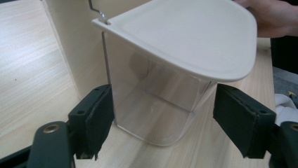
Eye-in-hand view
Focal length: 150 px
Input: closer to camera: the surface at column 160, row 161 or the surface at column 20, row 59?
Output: The surface at column 160, row 161
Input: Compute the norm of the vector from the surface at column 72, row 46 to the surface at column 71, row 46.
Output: 0.2 centimetres
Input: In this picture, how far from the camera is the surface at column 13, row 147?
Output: 15.0 centimetres
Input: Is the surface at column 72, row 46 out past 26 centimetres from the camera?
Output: No
